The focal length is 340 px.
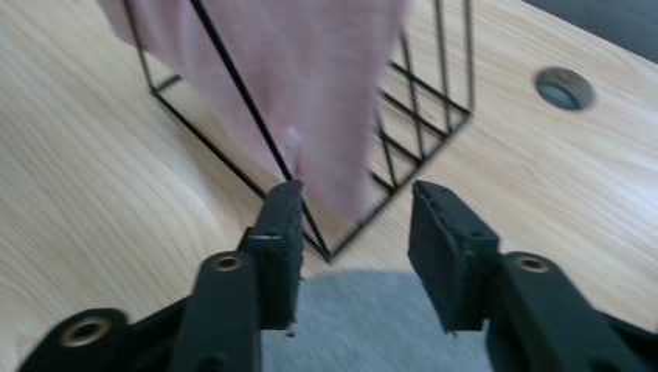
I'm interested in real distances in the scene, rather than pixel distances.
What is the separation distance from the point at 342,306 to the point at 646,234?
0.672 ft

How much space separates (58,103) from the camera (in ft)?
0.829

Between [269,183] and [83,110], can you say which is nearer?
[269,183]

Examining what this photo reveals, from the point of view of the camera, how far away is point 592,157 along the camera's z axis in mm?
246

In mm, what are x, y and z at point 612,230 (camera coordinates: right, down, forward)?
(186, 29, 219)

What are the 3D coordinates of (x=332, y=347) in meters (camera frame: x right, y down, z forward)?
(0.002, 0.085, 0.177)

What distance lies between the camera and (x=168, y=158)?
9.15 inches

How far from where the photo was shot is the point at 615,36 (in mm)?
1196

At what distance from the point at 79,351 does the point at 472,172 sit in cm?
23.3

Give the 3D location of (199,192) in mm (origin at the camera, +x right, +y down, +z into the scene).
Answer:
(-85, 5, 221)

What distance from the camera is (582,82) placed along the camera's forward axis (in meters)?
0.283

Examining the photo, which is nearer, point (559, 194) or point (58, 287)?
point (58, 287)

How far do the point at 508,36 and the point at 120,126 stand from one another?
13.17 inches

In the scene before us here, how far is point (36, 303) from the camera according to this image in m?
0.186

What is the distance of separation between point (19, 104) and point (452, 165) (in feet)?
1.058

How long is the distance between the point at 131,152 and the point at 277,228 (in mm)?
204

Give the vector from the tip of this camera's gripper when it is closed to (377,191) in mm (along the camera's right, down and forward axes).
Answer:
(24, -3, 113)

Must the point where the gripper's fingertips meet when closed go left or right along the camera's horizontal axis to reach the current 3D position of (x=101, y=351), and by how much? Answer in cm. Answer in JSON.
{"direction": "left", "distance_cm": 4.4}

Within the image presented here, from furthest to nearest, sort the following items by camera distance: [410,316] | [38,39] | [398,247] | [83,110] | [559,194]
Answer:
[38,39] > [83,110] > [559,194] > [398,247] > [410,316]

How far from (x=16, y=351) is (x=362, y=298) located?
0.602 feet

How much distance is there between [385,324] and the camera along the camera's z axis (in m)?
0.183

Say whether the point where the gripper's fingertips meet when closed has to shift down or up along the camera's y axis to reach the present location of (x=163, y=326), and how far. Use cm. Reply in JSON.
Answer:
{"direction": "down", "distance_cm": 2.0}

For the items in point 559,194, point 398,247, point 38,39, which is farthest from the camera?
point 38,39

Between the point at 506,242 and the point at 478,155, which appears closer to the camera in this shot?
the point at 506,242

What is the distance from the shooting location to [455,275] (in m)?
0.071

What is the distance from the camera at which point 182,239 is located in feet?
0.677

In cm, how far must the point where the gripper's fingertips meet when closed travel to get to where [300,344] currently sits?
10.3
